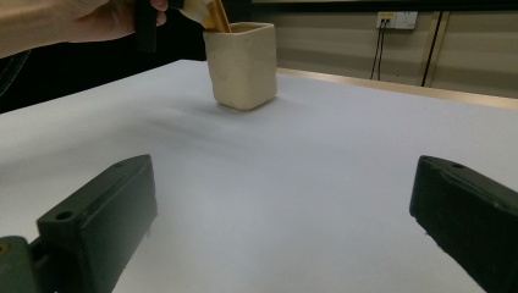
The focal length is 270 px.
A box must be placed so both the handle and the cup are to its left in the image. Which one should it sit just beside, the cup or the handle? the cup
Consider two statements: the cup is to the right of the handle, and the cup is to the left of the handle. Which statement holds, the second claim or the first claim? the first claim
